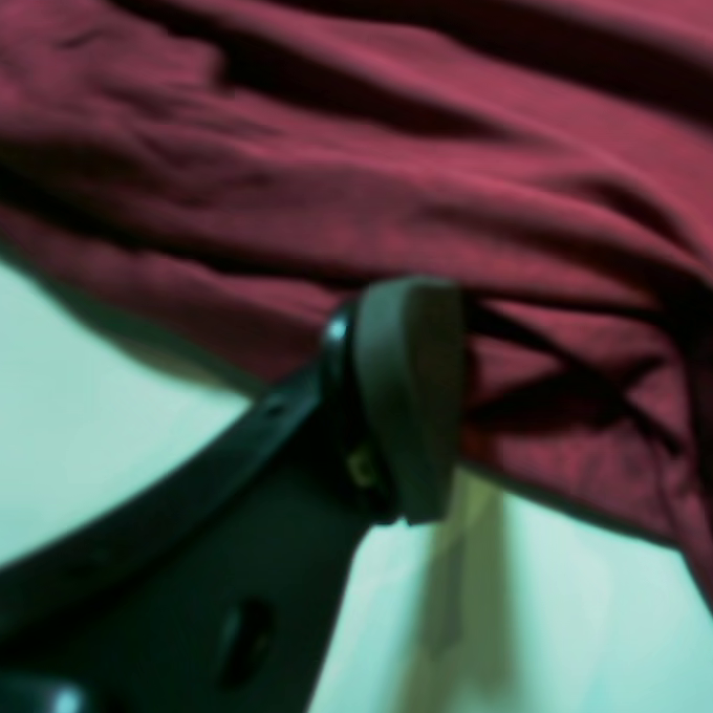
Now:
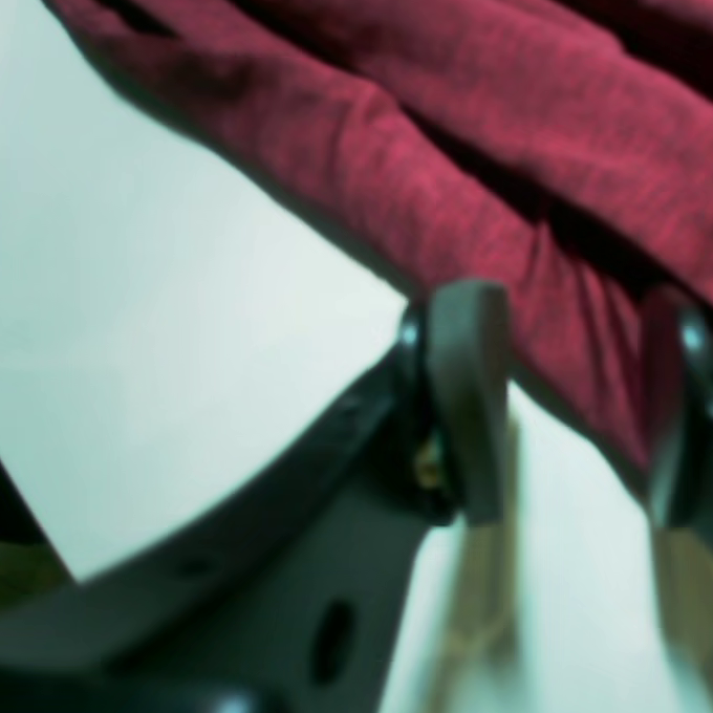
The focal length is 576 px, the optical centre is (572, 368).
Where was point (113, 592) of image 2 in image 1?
on the gripper
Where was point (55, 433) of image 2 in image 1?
out of view
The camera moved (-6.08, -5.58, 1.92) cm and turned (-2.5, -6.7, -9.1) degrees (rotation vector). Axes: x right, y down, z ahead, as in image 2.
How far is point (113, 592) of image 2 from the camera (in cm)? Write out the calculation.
Match in image 1: it moves with the camera, so can't triangulate
Estimated depth ≈ 4.9 cm
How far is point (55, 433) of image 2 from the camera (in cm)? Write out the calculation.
Match in image 1: out of view, so can't triangulate
Estimated depth ≈ 14.8 cm
